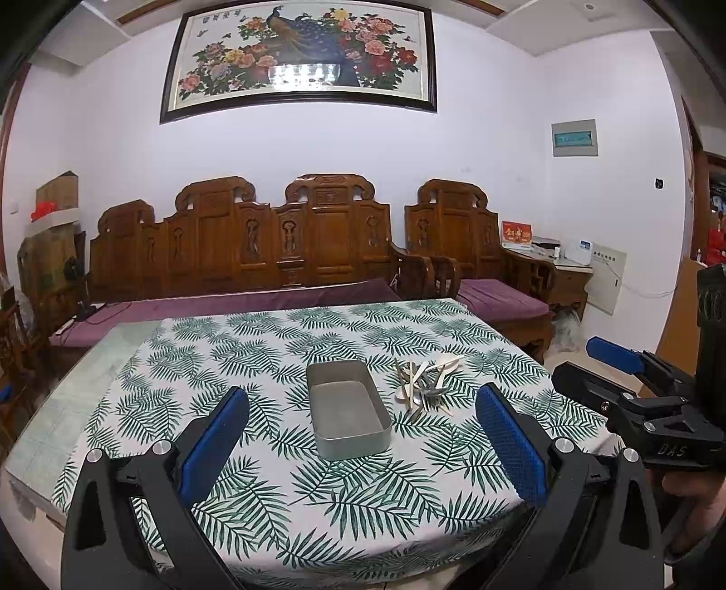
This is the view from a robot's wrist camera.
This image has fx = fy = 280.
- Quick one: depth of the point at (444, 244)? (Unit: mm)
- 1717 mm.
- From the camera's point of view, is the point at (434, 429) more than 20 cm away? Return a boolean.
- True
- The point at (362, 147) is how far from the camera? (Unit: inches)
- 59.1 in.
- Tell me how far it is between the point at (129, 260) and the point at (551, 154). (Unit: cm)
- 322.3 cm.
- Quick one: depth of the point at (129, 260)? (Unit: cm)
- 132.0 cm.
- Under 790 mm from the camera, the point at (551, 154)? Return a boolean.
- False
